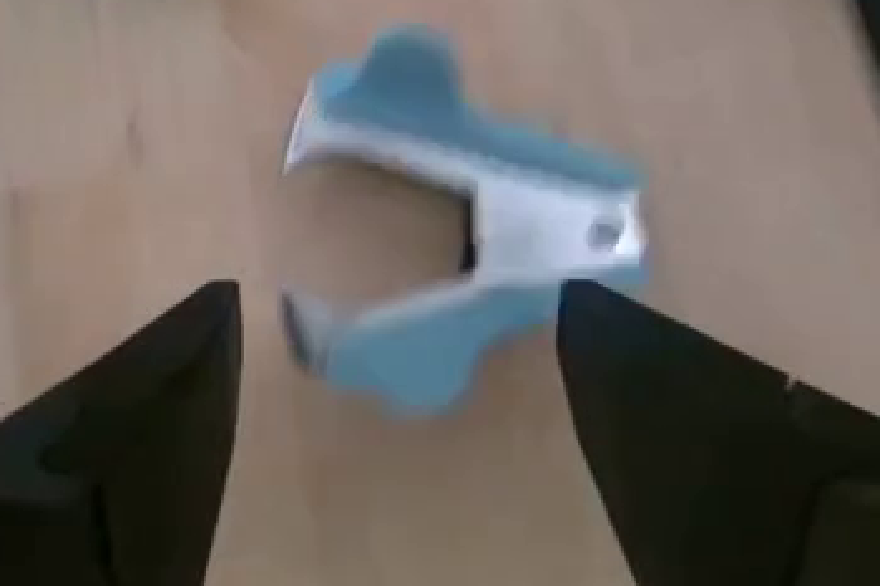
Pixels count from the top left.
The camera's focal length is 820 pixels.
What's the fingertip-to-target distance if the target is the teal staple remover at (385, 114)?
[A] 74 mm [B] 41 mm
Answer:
B
